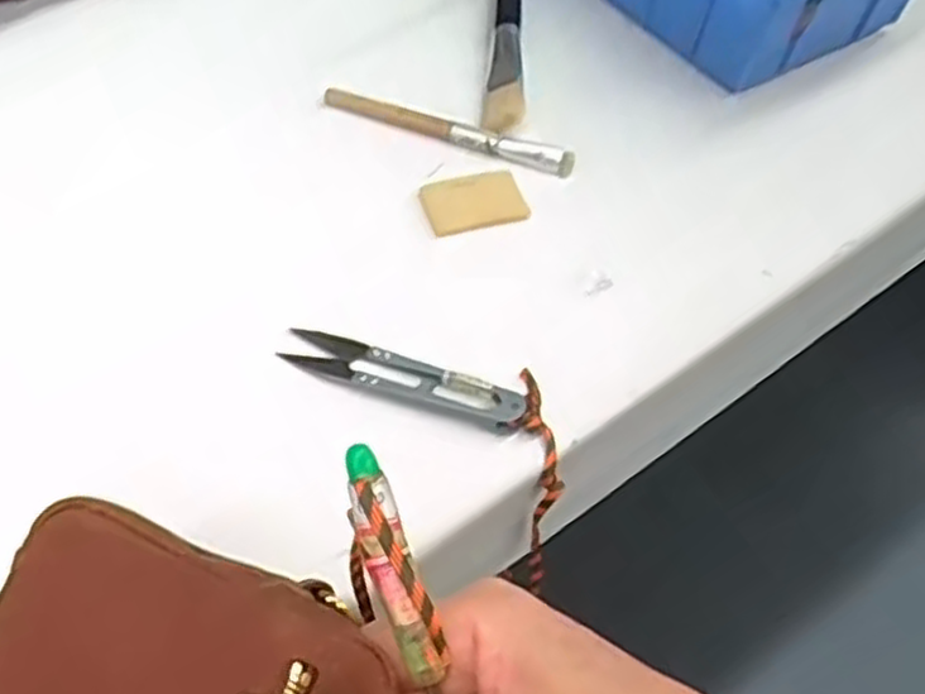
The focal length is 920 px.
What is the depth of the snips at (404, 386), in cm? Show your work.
Opposite edges: (279, 353), (521, 427)
Physical size across the view ≈ 10.4 cm
Size in pixels = √((521 − 279)² + (427 − 353)²) = 253 px
Depth = focal length × physical size / size in pixels = 920 × 10.4 / 253 = 37.8 cm
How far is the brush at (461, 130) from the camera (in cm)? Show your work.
Opposite edges: (325, 93), (573, 167)
Physical size across the view ≈ 12.9 cm
Size in pixels = √((573 − 325)² + (167 − 93)²) = 259 px
Depth = focal length × physical size / size in pixels = 920 × 12.9 / 259 = 45.8 cm
